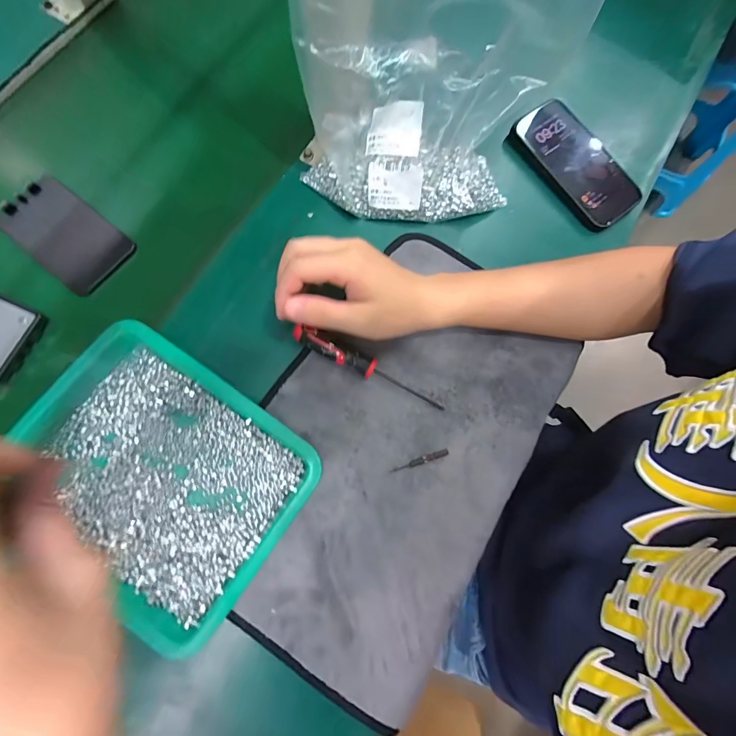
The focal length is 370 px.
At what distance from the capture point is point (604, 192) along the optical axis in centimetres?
39.2

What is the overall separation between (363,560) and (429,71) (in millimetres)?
395

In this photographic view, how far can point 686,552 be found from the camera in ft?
0.74

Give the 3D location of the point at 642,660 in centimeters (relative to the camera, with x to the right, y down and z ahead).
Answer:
(15.8, 16.9, 21.2)

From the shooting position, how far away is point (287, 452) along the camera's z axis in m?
0.31

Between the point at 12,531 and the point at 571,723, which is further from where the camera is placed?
the point at 571,723

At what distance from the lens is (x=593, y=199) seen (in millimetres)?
391

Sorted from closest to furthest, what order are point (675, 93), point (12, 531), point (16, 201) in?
1. point (12, 531)
2. point (16, 201)
3. point (675, 93)

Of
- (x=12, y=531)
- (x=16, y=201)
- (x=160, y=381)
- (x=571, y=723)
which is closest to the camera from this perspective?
(x=12, y=531)

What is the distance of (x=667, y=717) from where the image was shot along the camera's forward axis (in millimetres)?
178

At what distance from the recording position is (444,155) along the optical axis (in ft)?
1.19

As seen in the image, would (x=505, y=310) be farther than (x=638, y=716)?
Yes

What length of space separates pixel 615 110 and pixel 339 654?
72.3cm

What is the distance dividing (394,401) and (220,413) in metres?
0.15

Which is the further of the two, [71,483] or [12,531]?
[71,483]

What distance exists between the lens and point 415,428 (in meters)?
0.33

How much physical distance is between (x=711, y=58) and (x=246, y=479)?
73.8 centimetres

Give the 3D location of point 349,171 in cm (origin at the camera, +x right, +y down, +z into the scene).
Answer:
(-1.8, -19.5, 36.6)

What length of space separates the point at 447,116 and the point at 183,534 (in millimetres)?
405

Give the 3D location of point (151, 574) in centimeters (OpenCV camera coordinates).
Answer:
(-16.6, 15.9, 28.3)

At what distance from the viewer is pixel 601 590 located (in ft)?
0.86

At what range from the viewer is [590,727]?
0.630 feet

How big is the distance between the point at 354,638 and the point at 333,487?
4.56 inches
